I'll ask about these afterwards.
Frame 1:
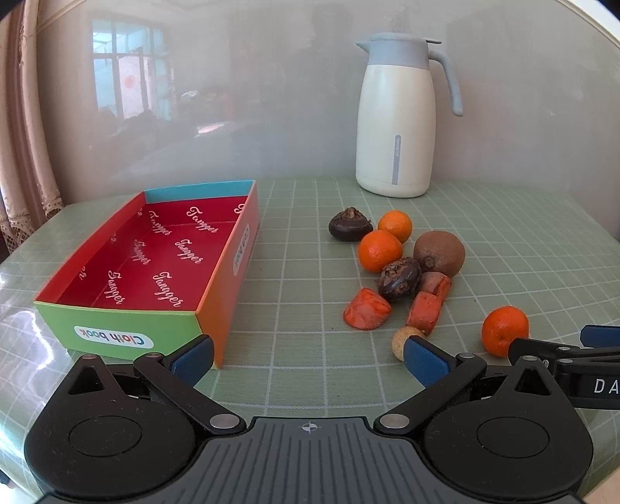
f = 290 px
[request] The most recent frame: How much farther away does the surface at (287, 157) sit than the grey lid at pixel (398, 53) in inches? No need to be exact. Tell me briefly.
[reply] By about 8in.
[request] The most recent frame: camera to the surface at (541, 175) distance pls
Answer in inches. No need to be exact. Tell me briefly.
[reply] It's roughly 19in from the lens.
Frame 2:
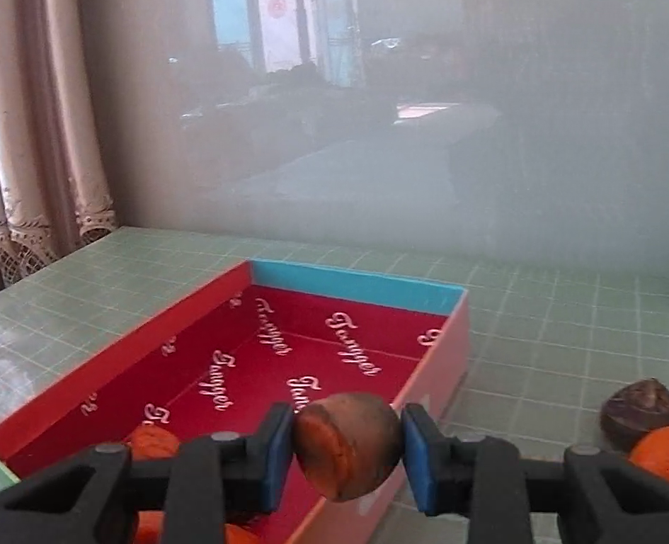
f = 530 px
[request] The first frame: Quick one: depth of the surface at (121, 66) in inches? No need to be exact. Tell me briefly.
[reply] Its depth is about 15in.
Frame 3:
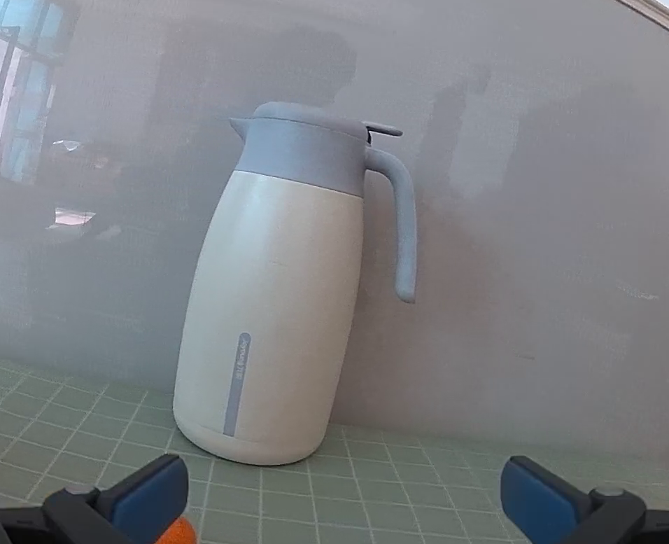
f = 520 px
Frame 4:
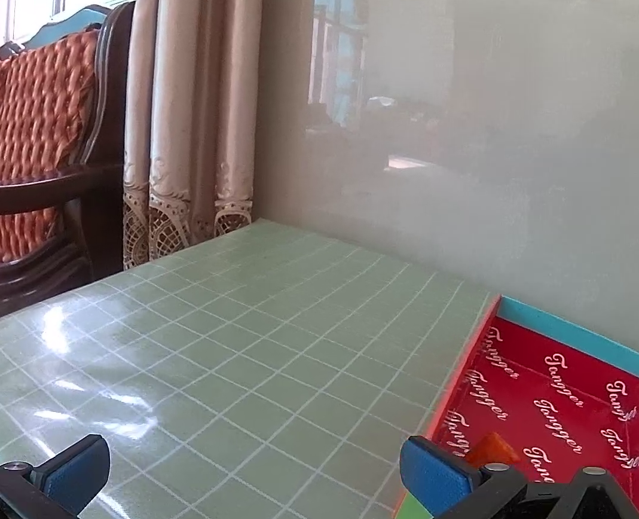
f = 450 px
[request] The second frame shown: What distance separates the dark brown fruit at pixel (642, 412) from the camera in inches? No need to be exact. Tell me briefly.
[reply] I'd say 9in.
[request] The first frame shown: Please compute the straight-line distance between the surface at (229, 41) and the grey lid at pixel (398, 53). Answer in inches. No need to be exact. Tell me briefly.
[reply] Close to 12in.
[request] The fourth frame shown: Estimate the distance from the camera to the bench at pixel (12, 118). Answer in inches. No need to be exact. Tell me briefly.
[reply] It's roughly 32in from the lens.
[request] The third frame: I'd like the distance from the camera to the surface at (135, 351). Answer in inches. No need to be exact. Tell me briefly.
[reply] Around 18in.
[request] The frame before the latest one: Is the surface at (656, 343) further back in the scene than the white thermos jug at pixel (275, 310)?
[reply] Yep
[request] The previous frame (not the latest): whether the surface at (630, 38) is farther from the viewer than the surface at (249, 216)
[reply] Yep
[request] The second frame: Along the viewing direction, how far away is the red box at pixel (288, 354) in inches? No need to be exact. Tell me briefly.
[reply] About 14in from the camera.
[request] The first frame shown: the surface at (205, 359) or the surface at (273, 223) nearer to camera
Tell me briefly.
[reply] The surface at (205, 359) is the nearer one.
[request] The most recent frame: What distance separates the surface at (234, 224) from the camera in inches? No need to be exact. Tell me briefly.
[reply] Approximately 27in.
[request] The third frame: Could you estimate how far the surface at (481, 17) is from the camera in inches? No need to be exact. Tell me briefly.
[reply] About 18in.
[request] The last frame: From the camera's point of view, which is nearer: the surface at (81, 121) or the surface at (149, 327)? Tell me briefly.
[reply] Looks like the surface at (149, 327).
